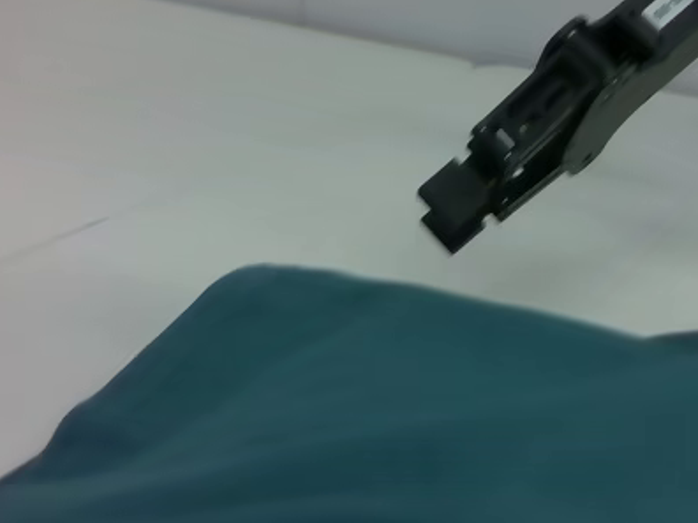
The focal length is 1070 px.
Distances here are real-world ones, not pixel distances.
If I drew a straight line from point <529, 296> to point <34, 229>, how long would it be? -> Somewhere around 25.0 cm.
If I drew a straight line from point <134, 372> to point <210, 402>, how long would it be? -> Somewhere around 3.8 cm.
If I drew a straight line from point <667, 141> to point <60, 490>, how long would it be? -> Somewhere around 53.6 cm.
What distance is point <34, 229> from the camera at? -> It's 54.8 cm away.
I'm trying to figure out if point <369, 347> or point <60, 490> is closer to the camera. Which? -> point <60, 490>
